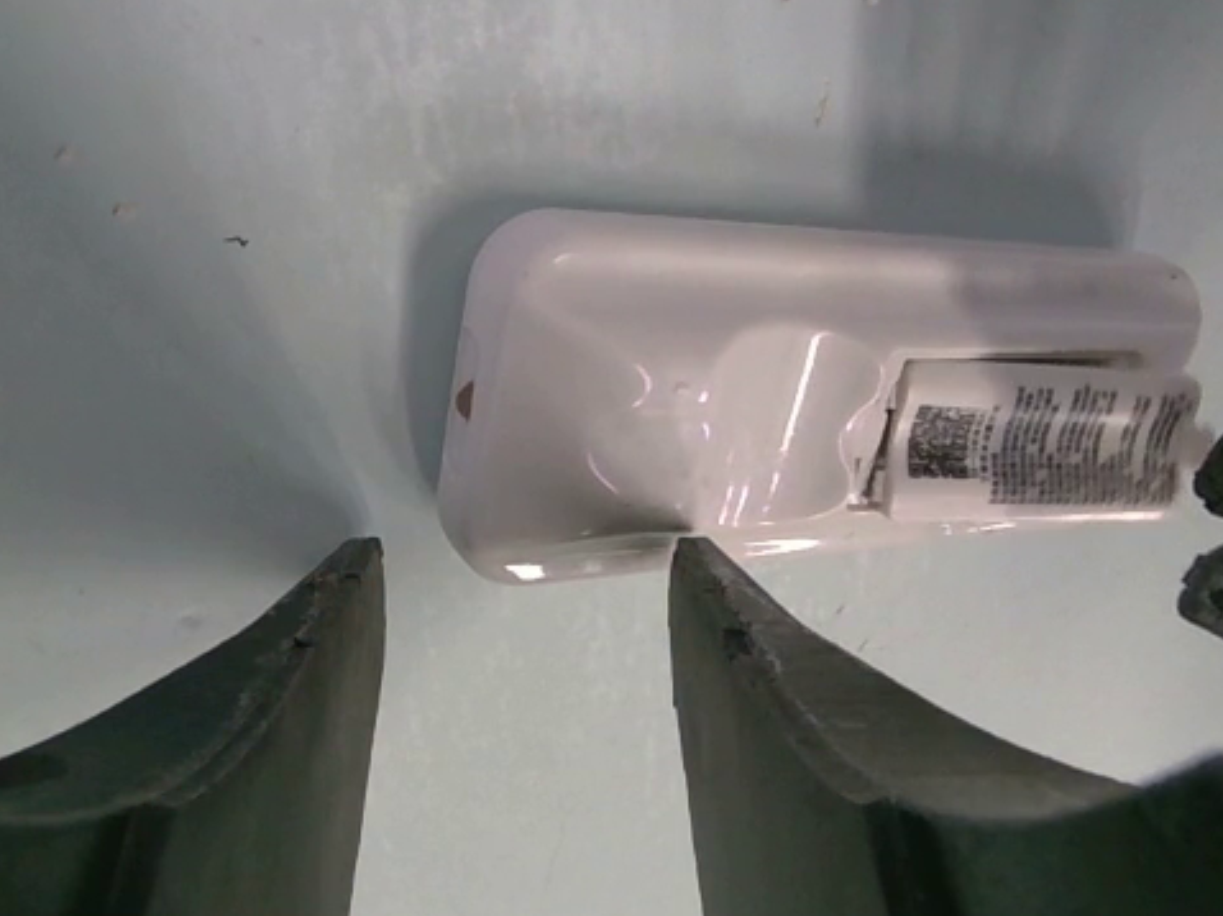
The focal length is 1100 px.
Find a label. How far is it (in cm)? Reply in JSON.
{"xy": [1022, 441], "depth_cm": 16.2}
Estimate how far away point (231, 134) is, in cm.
12.2
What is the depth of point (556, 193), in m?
0.14
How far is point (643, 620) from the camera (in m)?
0.18
